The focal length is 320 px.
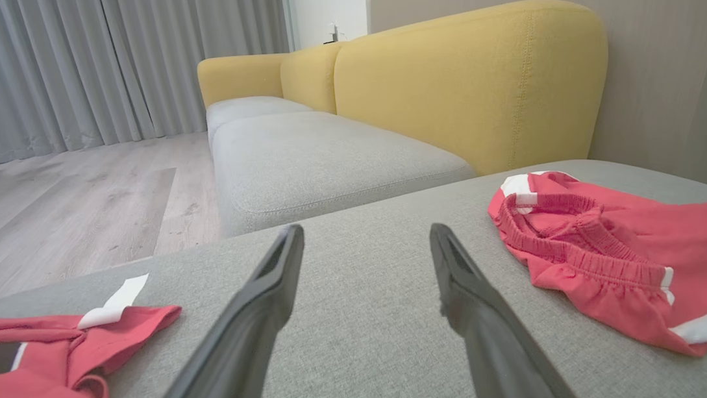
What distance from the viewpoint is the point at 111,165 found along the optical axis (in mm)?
2300

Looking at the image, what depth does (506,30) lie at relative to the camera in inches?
26.18

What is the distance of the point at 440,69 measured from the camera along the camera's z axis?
2.785 ft

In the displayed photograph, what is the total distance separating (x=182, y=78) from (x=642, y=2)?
134.19 inches

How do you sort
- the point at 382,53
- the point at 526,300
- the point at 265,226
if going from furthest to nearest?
the point at 382,53
the point at 265,226
the point at 526,300

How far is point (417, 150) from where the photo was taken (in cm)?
76.9

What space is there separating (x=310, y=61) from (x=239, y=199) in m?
1.427

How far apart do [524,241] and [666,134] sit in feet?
2.257

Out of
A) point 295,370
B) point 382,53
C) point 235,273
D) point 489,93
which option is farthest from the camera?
point 382,53

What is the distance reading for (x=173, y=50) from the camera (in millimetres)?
2989

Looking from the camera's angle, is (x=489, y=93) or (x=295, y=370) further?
(x=489, y=93)

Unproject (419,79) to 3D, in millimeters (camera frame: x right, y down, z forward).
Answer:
(196, -354, 942)

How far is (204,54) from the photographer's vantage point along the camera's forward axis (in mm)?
3096

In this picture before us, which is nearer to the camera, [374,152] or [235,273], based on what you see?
[235,273]

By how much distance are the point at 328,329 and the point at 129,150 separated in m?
3.127

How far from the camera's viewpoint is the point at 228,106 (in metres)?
2.007

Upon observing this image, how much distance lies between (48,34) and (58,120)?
0.691m

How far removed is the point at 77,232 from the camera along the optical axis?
4.281ft

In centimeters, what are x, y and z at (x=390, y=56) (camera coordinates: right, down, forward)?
(12.6, -47.6, 106.9)

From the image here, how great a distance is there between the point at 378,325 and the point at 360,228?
156mm

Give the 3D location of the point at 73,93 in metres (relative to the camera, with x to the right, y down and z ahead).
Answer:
(-2.429, -0.914, 2.778)

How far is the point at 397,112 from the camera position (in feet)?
3.564

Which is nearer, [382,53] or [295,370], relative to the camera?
[295,370]
